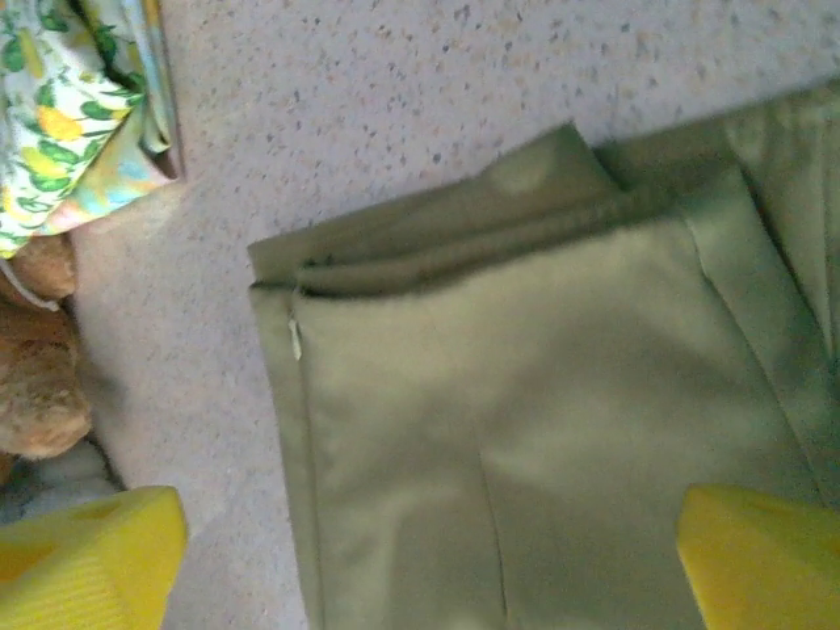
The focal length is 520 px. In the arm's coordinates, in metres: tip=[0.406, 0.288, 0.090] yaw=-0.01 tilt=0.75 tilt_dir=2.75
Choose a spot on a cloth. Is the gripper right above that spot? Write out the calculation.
Cloth: at (520, 351)
Spot straight below the gripper: (578, 412)
Gap right in the picture ≈ -0.016 m
Gap up in the picture ≈ 0.015 m
Picture right, in the arm's axes = (cos(yaw), sin(yaw)) = (cos(-0.01), sin(-0.01)) = (1.000, -0.010)
Picture up, in the arm's axes = (-sin(yaw), cos(yaw)) = (0.010, 1.000)
Move = gap right × picture right + gap up × picture up = -0.016 × (1.000, -0.010) + 0.015 × (0.010, 1.000) = (-0.016, 0.015) m
Goal = tip + move = (0.406, 0.288) + (-0.016, 0.015) = (0.390, 0.303) m
Length of the move = √((-0.016)² + 0.015²) = 0.022 m
Lined up (within 0.02 m)? 0.022 ≥ 0.02, so no
